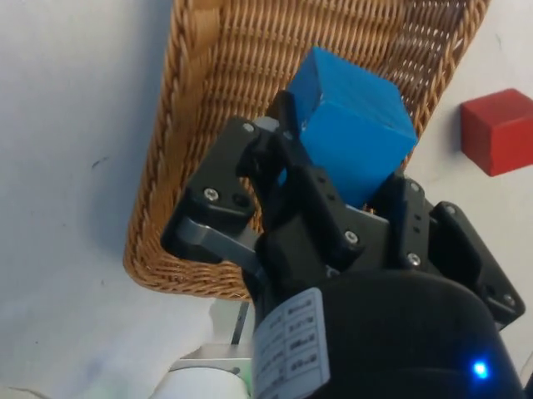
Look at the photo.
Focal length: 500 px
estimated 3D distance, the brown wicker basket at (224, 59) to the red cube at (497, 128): 22 cm
